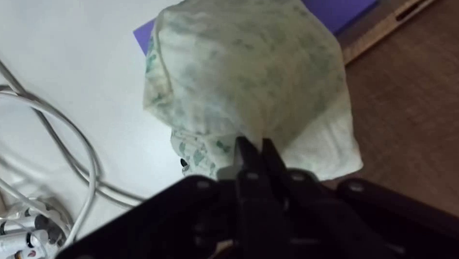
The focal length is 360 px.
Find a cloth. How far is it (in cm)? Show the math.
Location: (246, 67)
Endpoints: (145, 74), (344, 77)
Size in the image = √((344 - 145)² + (77 - 74)²) = 199 px
Physical size ≈ 9.7 cm
Distance = focal length × physical size / size in the image = 360 × 9.7 / 199 = 17.5 cm
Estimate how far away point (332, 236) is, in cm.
9.0
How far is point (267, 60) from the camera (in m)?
0.162
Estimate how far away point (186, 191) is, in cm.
11.6
